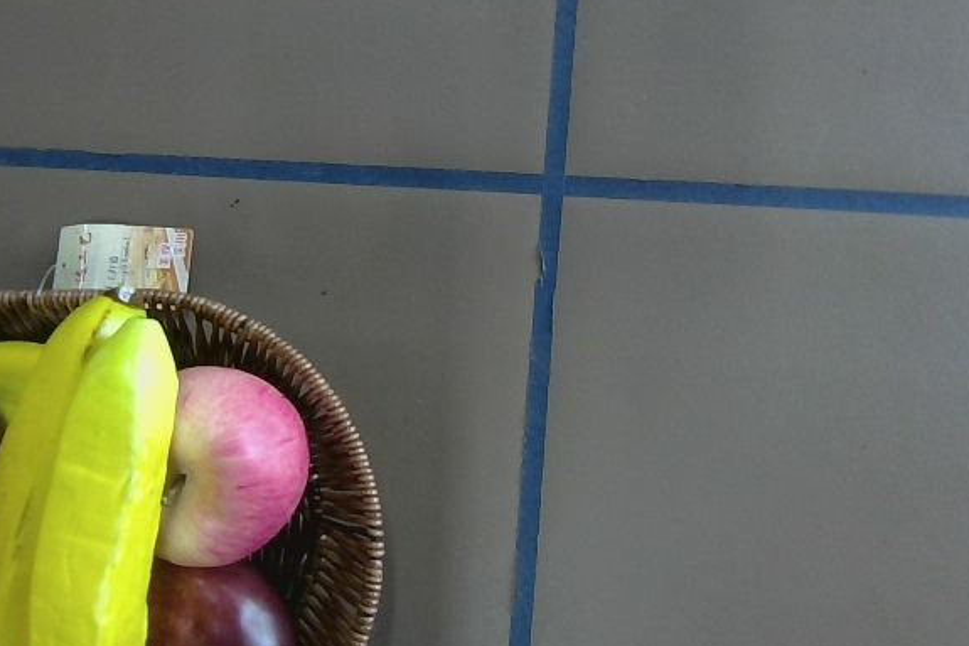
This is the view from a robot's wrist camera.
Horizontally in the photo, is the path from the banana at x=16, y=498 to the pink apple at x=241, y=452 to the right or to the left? right
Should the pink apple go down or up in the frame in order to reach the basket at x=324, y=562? down
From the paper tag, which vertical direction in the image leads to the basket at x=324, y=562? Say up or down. down
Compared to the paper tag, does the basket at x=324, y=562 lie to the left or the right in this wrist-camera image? right
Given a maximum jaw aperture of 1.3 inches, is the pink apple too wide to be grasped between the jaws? yes
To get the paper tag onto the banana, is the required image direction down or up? down
